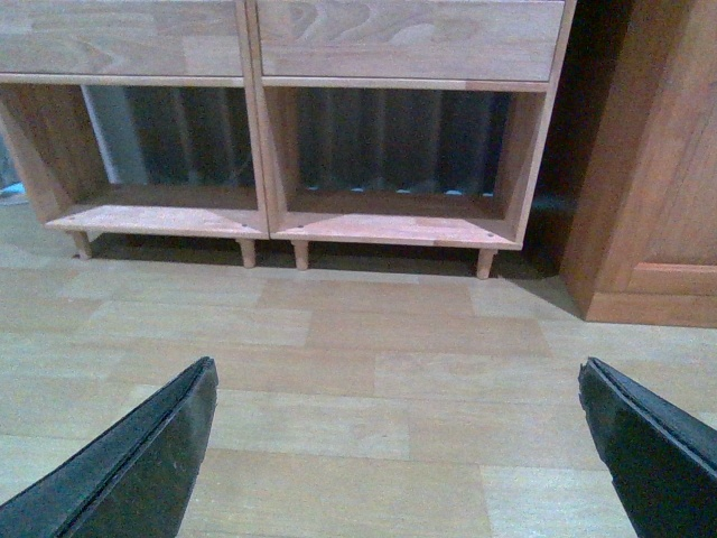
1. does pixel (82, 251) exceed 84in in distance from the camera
no
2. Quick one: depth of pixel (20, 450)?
27.0in
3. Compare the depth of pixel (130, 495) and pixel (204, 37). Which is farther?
pixel (204, 37)
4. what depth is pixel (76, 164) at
46.8in
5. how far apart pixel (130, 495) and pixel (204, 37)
38.0in
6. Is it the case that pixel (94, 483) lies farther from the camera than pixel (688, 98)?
no
